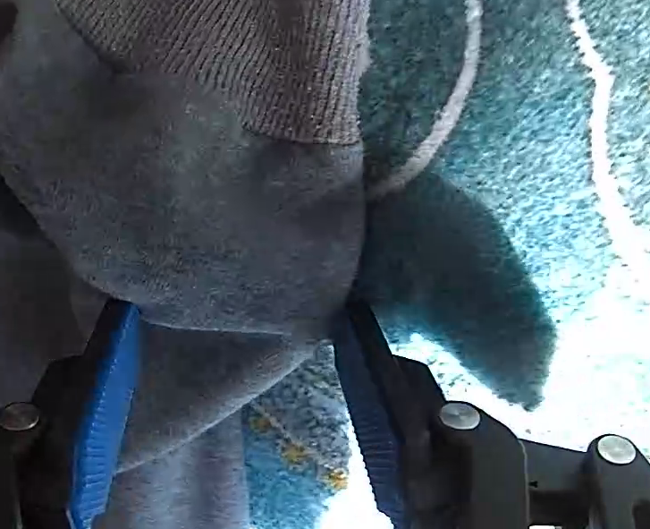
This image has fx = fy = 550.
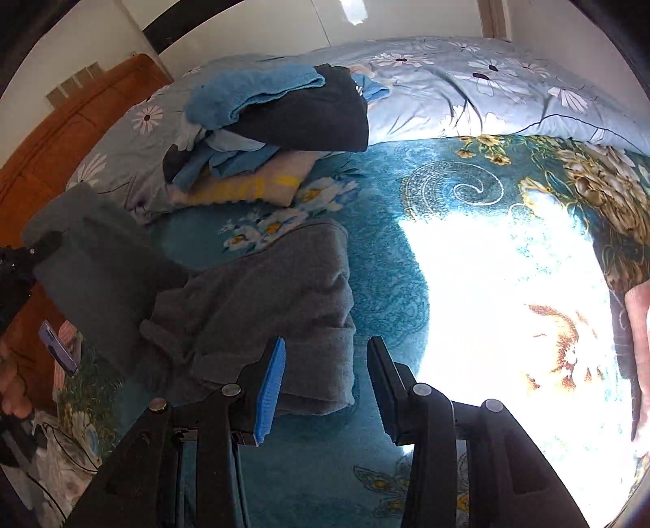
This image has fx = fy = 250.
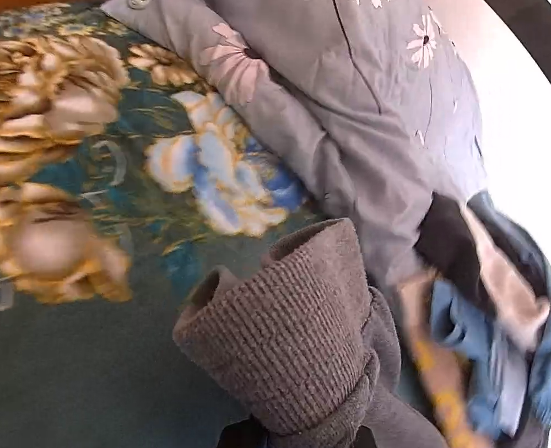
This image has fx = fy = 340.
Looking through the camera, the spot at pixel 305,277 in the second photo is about 22 cm away.
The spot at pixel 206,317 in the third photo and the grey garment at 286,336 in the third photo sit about 2 cm from each other.
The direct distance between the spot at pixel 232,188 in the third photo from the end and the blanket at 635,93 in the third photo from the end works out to 7 cm.
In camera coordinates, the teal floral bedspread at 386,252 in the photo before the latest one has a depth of 27 cm.
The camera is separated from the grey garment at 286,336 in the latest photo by 7 cm.
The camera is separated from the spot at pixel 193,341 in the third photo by 7 cm.
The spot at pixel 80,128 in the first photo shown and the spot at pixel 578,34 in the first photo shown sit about 9 cm from each other.
